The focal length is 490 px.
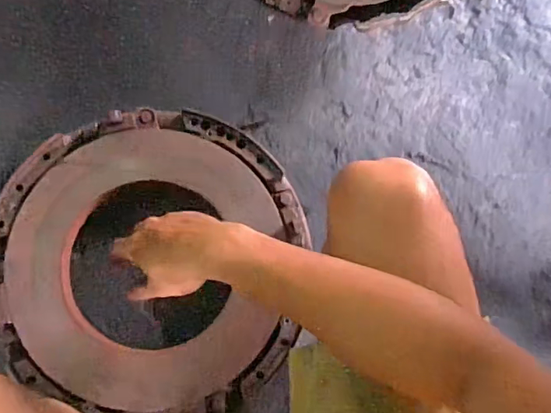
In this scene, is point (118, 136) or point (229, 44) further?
point (229, 44)

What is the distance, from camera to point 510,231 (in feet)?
2.628

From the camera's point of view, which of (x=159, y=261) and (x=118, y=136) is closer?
(x=159, y=261)

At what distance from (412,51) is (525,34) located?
0.653ft

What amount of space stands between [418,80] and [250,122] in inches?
11.45

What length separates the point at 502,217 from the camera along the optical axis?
0.802 m

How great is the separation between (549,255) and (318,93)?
1.496 ft

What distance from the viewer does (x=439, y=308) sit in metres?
0.370

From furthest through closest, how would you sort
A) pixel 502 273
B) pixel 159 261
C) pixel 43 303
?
pixel 502 273 > pixel 43 303 > pixel 159 261

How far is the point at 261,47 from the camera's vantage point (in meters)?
0.817

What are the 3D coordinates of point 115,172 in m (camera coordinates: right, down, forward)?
(-0.241, -0.051, 0.741)

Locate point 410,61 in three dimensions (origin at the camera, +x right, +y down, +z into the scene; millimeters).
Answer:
(227, -245, 841)

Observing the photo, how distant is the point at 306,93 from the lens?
2.633 feet

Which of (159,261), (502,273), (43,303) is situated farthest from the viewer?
(502,273)

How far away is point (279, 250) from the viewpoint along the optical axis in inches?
15.97

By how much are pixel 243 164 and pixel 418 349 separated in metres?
0.444

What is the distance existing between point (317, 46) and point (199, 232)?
51.2 cm

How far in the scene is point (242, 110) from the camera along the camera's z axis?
803 millimetres

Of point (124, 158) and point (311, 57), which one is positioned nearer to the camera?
point (124, 158)

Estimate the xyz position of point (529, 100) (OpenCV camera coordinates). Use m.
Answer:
(0.428, -0.178, 0.843)

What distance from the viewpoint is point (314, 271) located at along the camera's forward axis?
0.393 metres

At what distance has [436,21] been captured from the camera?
2.810 feet
